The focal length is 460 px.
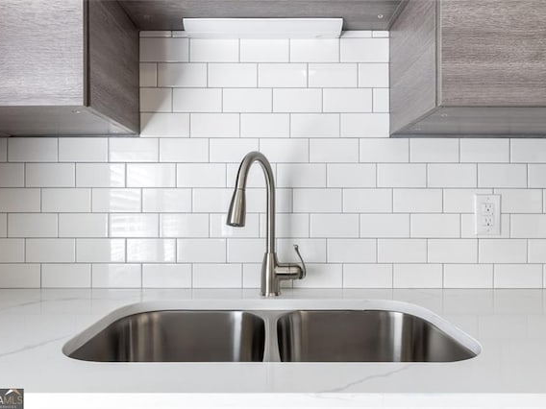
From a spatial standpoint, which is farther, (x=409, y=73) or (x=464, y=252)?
(x=464, y=252)

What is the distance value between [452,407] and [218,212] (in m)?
0.92

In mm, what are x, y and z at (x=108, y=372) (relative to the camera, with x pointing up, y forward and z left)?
(-260, 703, 255)

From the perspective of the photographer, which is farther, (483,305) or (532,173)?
(532,173)

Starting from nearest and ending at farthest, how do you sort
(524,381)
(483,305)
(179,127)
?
(524,381)
(483,305)
(179,127)

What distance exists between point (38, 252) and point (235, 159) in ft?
2.20

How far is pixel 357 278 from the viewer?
140 cm

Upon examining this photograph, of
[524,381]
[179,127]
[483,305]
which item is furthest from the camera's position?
[179,127]

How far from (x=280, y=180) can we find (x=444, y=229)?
53 centimetres

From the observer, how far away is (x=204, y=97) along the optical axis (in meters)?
1.40

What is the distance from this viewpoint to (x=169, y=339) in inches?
48.0

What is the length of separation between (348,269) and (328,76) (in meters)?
0.60

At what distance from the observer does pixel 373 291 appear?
1.37 m

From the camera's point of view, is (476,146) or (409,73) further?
(476,146)

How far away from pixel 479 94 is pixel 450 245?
56 centimetres

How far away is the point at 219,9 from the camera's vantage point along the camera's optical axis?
1.25 m

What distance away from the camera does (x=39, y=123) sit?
1.20m

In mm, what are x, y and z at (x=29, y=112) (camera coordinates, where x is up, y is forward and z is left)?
(213, 1054, 566)

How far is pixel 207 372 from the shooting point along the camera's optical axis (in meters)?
0.70

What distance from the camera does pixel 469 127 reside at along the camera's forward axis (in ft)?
4.12

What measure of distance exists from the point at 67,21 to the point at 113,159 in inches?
19.4

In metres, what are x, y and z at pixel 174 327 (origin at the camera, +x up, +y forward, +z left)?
(-0.33, 1.23, 0.27)

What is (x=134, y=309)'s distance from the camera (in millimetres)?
1196
